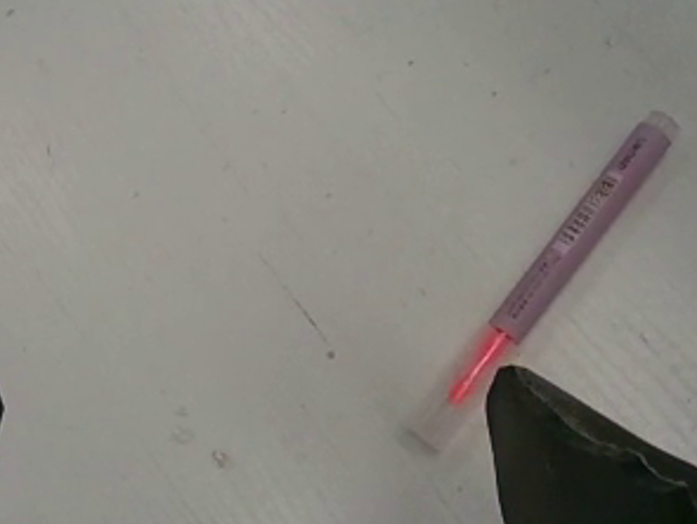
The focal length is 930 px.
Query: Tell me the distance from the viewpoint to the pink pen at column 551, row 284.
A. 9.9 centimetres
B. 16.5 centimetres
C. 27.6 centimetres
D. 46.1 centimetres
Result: C. 27.6 centimetres
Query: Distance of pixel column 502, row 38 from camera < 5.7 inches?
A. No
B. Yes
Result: A. No
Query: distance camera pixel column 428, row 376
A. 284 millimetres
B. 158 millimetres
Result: A. 284 millimetres
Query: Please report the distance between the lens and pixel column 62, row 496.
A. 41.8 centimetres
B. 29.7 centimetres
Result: B. 29.7 centimetres
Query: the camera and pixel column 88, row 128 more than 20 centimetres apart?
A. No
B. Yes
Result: B. Yes
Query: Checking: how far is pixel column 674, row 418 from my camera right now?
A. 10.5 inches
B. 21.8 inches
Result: A. 10.5 inches
